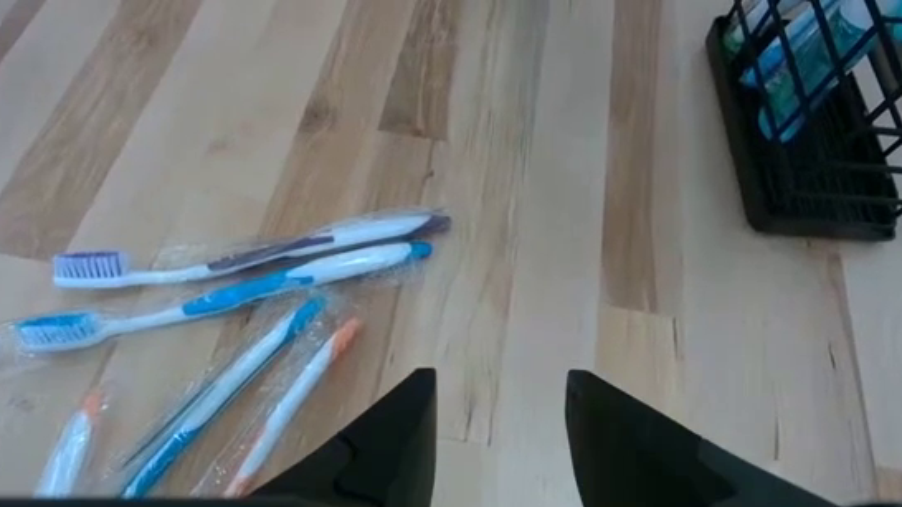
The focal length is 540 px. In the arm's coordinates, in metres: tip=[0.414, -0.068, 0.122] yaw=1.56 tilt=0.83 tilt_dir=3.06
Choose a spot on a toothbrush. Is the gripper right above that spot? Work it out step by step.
Toothbrush: pixel (66, 331)
Where the gripper would land: (450, 482)
Gap right in the picture ≈ -0.167 m
Gap up in the picture ≈ 0.057 m
Picture right, in the arm's axes = (cos(yaw), sin(yaw)) = (cos(1.56), sin(1.56)) = (0.011, 1.000)
Picture up, in the arm's axes = (-sin(yaw), cos(yaw)) = (-1.000, 0.011)
Move = gap right * picture right + gap up * picture up = -0.167 * (0.011, 1.000) + 0.057 * (-1.000, 0.011) = (-0.059, -0.166) m
New position = tip + move = (0.414, -0.068) + (-0.059, -0.166) = (0.355, -0.234) m
Distance to move = sqrt((-0.059)^2 + (-0.166)^2) = 0.176 m
Lined up (within 0.02 m)? 0.176 >= 0.02, so no
